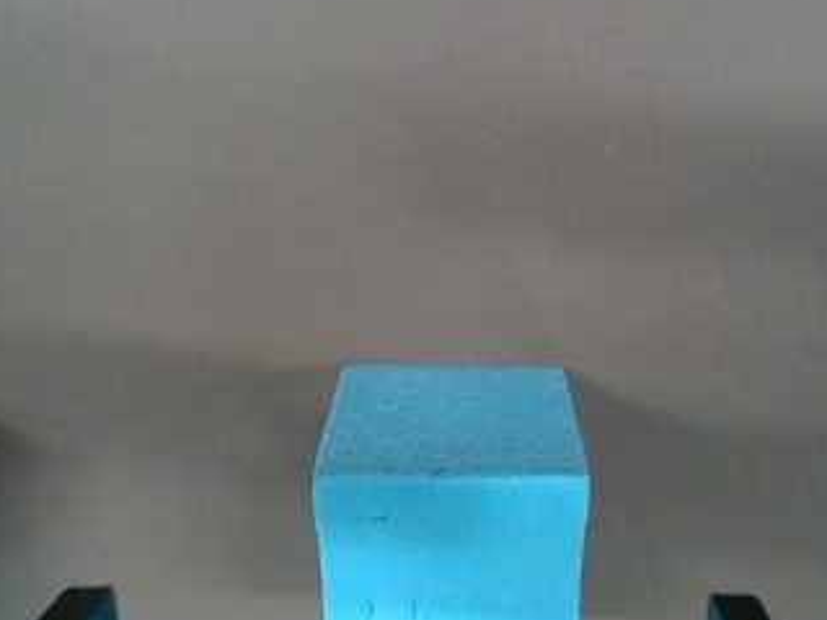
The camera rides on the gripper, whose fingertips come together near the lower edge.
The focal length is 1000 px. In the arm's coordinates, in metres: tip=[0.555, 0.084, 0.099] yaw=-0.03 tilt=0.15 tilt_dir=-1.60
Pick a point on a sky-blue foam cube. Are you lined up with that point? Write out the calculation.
Sky-blue foam cube: pixel (448, 536)
Spot straight below the gripper: (434, 462)
Offset right in the picture ≈ 0.002 m
Offset up in the picture ≈ -0.014 m
Picture right, in the arm's axes = (cos(yaw), sin(yaw)) = (cos(-0.03), sin(-0.03)) = (1.000, -0.030)
Picture up, in the arm's axes = (-sin(yaw), cos(yaw)) = (0.030, 1.000)
Move = offset right · picture right + offset up · picture up = 0.002 · (1.000, -0.030) + (-0.014) · (0.030, 1.000) = (0.002, -0.014) m
Goal = tip + move = (0.555, 0.084) + (0.002, -0.014) = (0.557, 0.070) m
Length of the move = √(0.002² + (-0.014)²) = 0.014 m
Lined up (within 0.02 m)? 0.014 < 0.02, so yes
